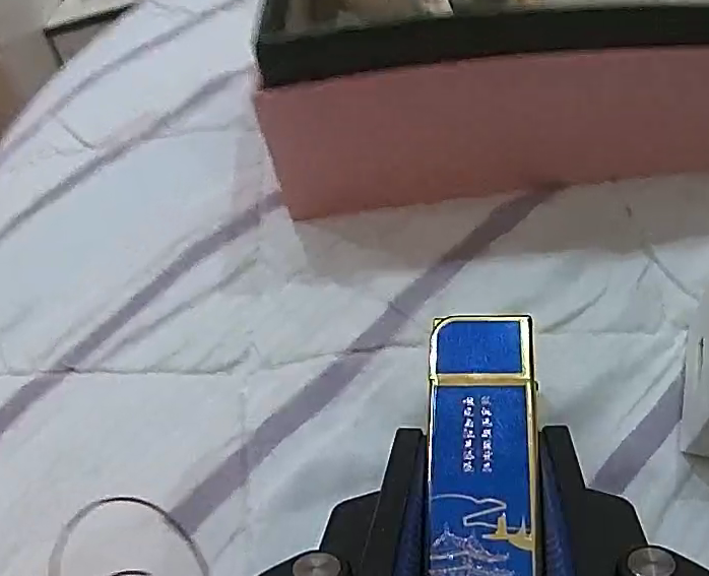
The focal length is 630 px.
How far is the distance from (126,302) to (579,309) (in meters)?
0.12

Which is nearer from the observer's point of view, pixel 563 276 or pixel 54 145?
pixel 563 276

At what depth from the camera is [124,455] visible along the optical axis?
145 millimetres

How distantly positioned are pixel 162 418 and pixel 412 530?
0.260 feet

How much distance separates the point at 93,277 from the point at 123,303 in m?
0.02

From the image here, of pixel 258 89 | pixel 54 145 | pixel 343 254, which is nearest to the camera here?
pixel 258 89

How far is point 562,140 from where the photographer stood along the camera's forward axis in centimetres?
16.5

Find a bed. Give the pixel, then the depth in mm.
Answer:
(105, 248), 189 mm

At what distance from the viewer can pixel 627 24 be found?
137 mm

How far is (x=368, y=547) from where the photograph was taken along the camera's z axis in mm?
88

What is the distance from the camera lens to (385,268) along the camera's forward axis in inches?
6.58

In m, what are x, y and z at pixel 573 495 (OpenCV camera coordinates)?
(0.034, 0.034, 0.092)

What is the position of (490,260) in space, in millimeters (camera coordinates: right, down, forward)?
(36, -7, 163)

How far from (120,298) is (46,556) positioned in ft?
0.25

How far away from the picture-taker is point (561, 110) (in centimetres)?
15.6

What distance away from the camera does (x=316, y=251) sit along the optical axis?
0.17m

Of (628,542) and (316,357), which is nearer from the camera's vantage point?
(628,542)

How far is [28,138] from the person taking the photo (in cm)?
24.0
